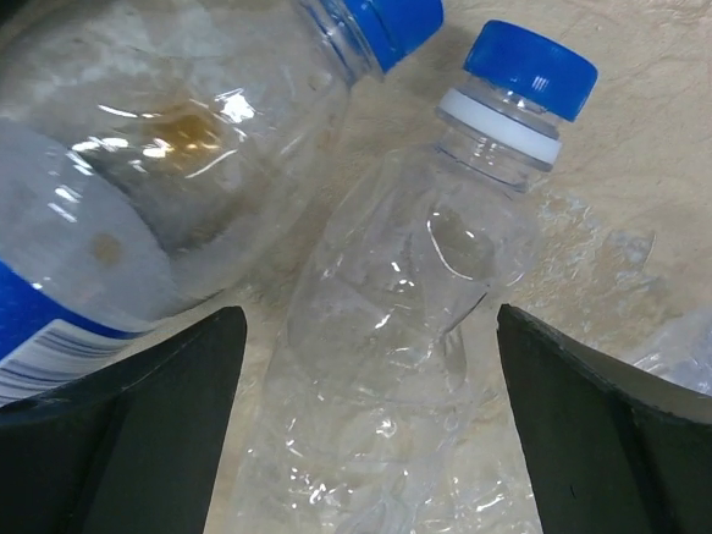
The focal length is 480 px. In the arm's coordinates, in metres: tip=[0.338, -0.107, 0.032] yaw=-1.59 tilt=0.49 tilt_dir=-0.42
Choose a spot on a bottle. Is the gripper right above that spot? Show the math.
Bottle: at (371, 392)
Spot straight below the gripper: (360, 289)
Error right in the picture ≈ 0.005 m
Error up in the picture ≈ -0.050 m
Picture right, in the arm's axes = (cos(yaw), sin(yaw)) = (cos(-1.59), sin(-1.59)) = (-0.019, -1.000)
Picture up, in the arm's axes = (-sin(yaw), cos(yaw)) = (1.000, -0.019)
Move = error right × picture right + error up × picture up = 0.005 × (-0.019, -1.000) + (-0.050) × (1.000, -0.019) = (-0.050, -0.004) m
Goal = tip + move = (0.338, -0.107) + (-0.050, -0.004) = (0.288, -0.111) m
Length of the move = √((-0.050)² + (-0.004)²) = 0.050 m
Lined up (within 0.02 m)? 0.050 ≥ 0.02, so no
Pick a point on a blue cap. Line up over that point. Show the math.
Blue cap: at (520, 61)
Spot straight below the gripper: (360, 289)
Error right in the picture ≈ 0.031 m
Error up in the picture ≈ 0.074 m
Picture right, in the arm's axes = (cos(yaw), sin(yaw)) = (cos(-1.59), sin(-1.59)) = (-0.019, -1.000)
Picture up, in the arm's axes = (-sin(yaw), cos(yaw)) = (1.000, -0.019)
Move = error right × picture right + error up × picture up = 0.031 × (-0.019, -1.000) + 0.074 × (1.000, -0.019) = (0.073, -0.032) m
Goal = tip + move = (0.338, -0.107) + (0.073, -0.032) = (0.411, -0.139) m
Length of the move = √(0.073² + (-0.032)²) = 0.080 m
Lined up before the move (within 0.02 m)? 0.080 ≥ 0.02, so no
